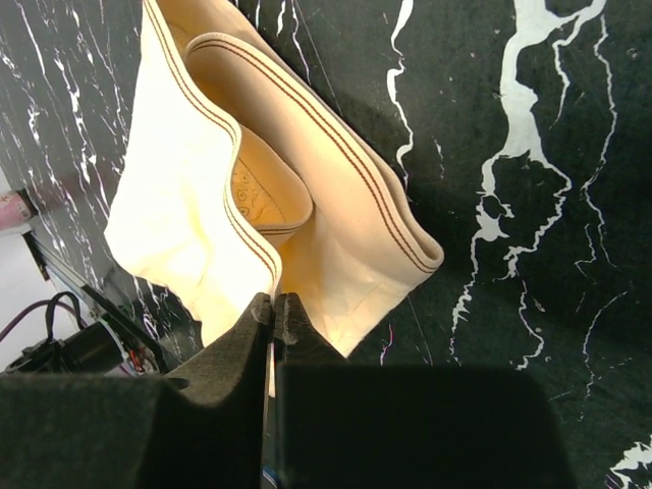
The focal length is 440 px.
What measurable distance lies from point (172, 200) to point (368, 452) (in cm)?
21.8

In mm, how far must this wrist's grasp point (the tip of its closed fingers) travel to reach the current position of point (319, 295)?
50

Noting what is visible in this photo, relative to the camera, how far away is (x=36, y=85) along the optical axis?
0.35 meters

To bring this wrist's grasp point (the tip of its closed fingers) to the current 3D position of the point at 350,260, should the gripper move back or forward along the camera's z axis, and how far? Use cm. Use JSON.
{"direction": "forward", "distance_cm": 3.0}

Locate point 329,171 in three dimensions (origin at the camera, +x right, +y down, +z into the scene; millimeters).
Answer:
(1, -27, 165)

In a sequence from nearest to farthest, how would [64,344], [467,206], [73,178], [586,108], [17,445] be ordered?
[17,445]
[586,108]
[467,206]
[73,178]
[64,344]

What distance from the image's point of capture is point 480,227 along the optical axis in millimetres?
142

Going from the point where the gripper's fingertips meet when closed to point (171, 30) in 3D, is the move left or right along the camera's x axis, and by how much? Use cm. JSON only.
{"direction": "left", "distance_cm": 4.3}

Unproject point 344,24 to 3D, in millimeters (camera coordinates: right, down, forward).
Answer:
(6, -70, 141)

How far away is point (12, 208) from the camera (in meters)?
0.56

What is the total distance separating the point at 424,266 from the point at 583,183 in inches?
2.07

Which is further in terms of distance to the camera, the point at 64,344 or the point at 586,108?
the point at 64,344

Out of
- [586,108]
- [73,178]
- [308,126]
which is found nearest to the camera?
[586,108]

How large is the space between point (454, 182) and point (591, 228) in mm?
39

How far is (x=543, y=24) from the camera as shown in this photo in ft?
0.35

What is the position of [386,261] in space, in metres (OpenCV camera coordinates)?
(0.022, 0.006, 0.161)

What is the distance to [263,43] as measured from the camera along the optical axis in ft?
0.54

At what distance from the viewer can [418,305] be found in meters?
0.18

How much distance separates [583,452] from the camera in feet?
0.51

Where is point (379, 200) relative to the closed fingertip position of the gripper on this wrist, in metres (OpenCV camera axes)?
(0.035, -0.034, 0.003)

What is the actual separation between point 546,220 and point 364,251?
6.3cm

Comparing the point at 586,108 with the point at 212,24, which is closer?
the point at 586,108

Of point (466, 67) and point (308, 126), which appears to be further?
point (308, 126)

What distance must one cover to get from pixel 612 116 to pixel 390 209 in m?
0.06

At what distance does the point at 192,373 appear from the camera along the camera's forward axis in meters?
0.08

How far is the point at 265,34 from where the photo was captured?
164 millimetres
